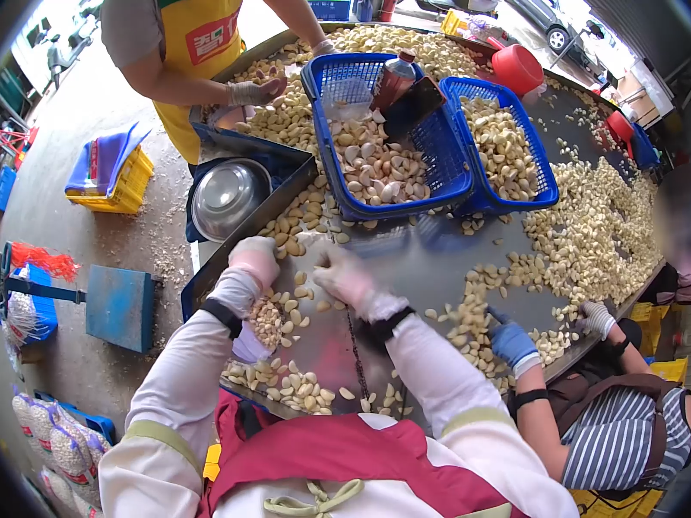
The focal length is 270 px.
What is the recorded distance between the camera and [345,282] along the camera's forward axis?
0.393 meters

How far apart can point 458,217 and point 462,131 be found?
20.5 cm

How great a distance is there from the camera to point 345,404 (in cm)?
45.3

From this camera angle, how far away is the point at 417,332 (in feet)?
1.151

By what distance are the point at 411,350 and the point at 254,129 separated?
587mm

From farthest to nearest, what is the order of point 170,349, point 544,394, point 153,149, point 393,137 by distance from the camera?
1. point 153,149
2. point 393,137
3. point 544,394
4. point 170,349

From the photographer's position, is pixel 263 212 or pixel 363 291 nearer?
pixel 363 291

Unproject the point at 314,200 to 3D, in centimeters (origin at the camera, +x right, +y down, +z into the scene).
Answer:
(-6.4, -11.8, 52.5)

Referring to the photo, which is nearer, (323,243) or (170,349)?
(170,349)

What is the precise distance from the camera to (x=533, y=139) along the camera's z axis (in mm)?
452

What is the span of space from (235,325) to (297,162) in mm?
327

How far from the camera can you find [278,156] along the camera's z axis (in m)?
0.495

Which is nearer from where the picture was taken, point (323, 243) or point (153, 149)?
point (323, 243)

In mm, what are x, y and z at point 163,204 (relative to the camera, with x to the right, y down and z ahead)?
(-1070, -318, 1261)

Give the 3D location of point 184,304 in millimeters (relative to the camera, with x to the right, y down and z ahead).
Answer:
(-300, 85, 422)

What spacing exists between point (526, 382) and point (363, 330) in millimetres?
325

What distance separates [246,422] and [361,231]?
456mm

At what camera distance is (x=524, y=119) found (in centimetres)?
45.5

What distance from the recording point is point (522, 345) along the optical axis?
0.413 meters

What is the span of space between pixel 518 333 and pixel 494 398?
22.4 cm

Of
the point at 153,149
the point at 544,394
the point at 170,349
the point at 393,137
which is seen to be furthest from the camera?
the point at 153,149

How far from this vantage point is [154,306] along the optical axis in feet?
3.754

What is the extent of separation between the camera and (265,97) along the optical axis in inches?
19.62
